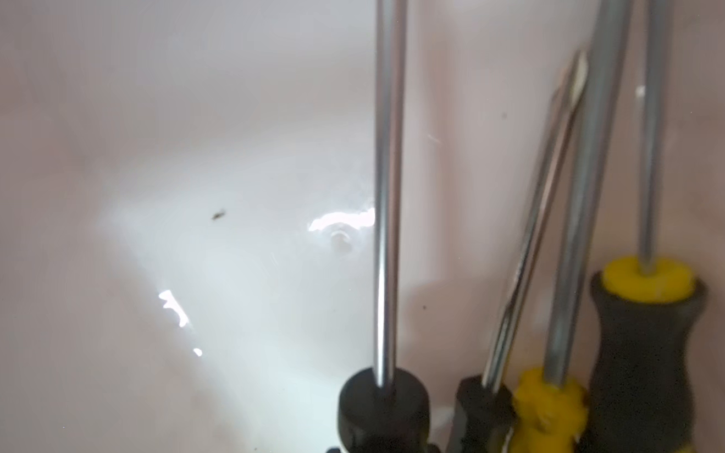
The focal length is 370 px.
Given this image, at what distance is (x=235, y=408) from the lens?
0.128 meters

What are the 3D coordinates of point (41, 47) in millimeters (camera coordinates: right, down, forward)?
(-72, -37, 92)

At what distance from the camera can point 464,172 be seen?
8.5cm

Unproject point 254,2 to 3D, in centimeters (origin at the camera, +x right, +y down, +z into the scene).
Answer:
(-2.2, -4.2, 8.1)

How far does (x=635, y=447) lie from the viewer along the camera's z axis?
7.5cm

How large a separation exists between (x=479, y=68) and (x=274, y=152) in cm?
4.9

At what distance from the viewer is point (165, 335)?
115 millimetres

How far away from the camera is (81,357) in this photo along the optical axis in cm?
10.3

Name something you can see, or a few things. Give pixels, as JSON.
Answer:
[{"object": "long-shafted screwdriver", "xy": [383, 407]}]

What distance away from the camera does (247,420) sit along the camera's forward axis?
5.13 inches

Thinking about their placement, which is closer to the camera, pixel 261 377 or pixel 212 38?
pixel 212 38

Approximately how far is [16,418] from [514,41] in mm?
140

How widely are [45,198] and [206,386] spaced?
66 millimetres

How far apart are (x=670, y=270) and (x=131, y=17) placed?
0.415 ft

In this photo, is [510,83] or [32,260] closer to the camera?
[510,83]

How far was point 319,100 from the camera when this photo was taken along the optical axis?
0.280ft

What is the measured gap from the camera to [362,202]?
0.092 metres

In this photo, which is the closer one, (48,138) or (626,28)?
(626,28)
